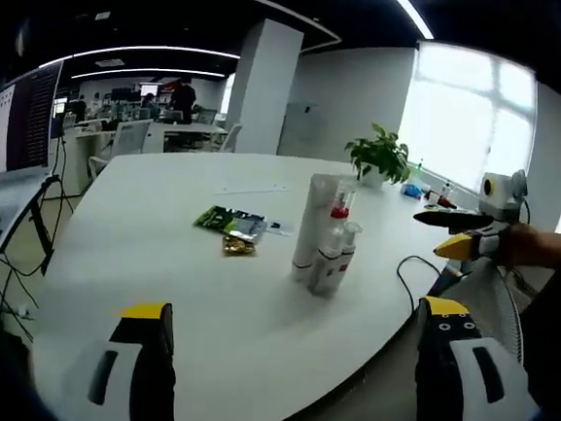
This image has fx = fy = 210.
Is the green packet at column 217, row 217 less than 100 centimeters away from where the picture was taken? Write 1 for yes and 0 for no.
1
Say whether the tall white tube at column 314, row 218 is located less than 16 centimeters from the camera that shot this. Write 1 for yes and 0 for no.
0
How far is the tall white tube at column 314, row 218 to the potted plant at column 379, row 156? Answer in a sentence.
The Euclidean distance from the tall white tube at column 314, row 218 to the potted plant at column 379, row 156 measures 88.0 centimeters.
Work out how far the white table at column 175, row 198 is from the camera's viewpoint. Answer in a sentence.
The white table at column 175, row 198 is at a depth of 53.9 centimeters.
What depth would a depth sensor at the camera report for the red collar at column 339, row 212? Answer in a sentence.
Measured from the camera, the red collar at column 339, row 212 is 32.0 centimeters away.
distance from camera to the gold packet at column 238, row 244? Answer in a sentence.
The range from the camera to the gold packet at column 238, row 244 is 40.3 centimeters.
